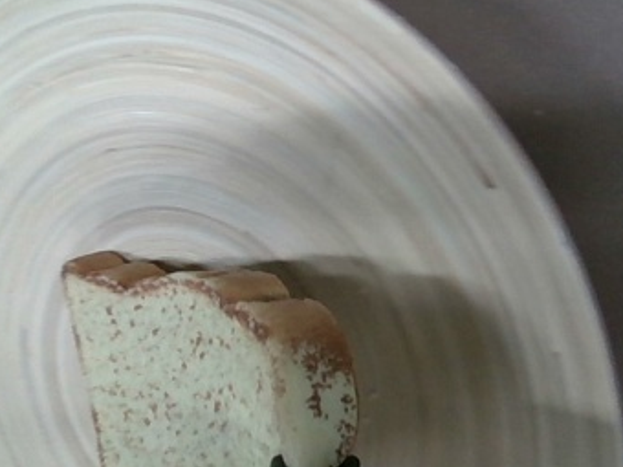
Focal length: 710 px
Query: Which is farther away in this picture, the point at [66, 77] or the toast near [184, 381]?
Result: point at [66, 77]
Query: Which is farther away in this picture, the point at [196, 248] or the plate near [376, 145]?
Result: point at [196, 248]
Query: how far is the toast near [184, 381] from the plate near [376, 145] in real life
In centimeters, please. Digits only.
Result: 8.1
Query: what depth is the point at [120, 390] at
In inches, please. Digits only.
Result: 8.5
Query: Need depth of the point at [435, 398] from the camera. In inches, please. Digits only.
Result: 8.1
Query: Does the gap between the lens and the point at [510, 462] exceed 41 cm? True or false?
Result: false
